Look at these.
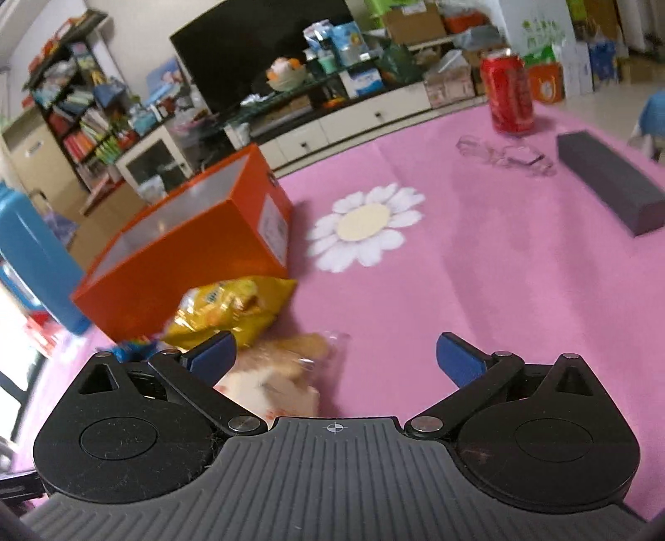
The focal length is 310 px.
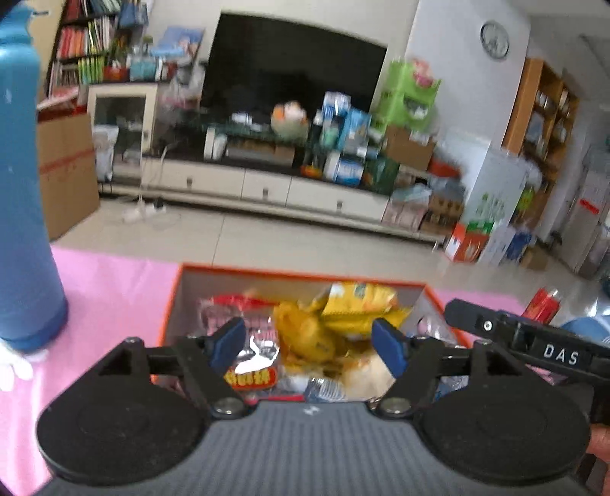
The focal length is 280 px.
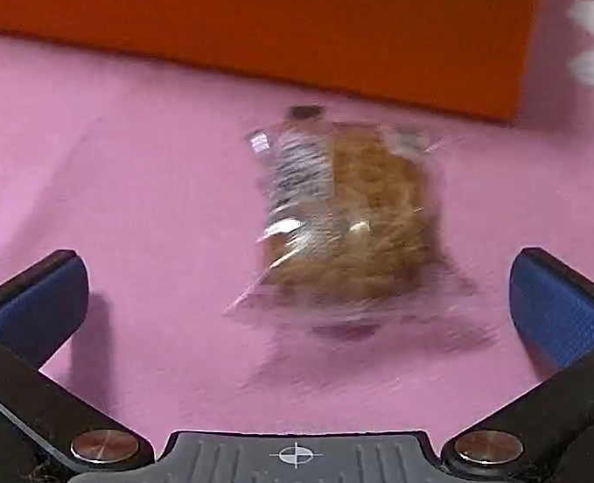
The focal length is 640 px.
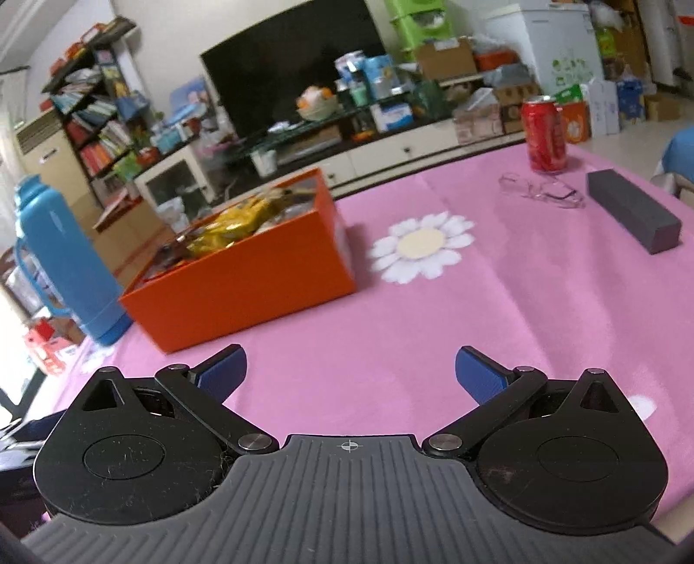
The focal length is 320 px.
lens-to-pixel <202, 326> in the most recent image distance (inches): 14.1
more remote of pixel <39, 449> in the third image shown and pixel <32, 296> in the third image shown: pixel <32, 296> in the third image shown
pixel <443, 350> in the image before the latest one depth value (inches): 5.9
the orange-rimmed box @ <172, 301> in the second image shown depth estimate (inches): 8.7
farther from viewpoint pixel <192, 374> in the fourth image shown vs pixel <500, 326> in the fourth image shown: pixel <500, 326> in the fourth image shown
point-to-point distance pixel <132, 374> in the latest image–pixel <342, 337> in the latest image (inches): 13.0
